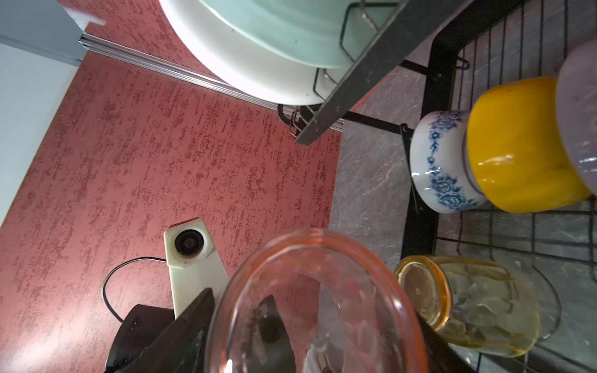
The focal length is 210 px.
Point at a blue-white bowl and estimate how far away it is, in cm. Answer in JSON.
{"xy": [446, 185], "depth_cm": 21.5}
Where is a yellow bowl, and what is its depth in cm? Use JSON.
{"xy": [525, 174], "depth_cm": 15.5}
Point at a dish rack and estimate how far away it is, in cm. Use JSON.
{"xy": [477, 58], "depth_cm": 29.9}
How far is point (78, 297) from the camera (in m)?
0.589
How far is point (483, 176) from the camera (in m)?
0.175
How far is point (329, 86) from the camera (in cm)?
15.4
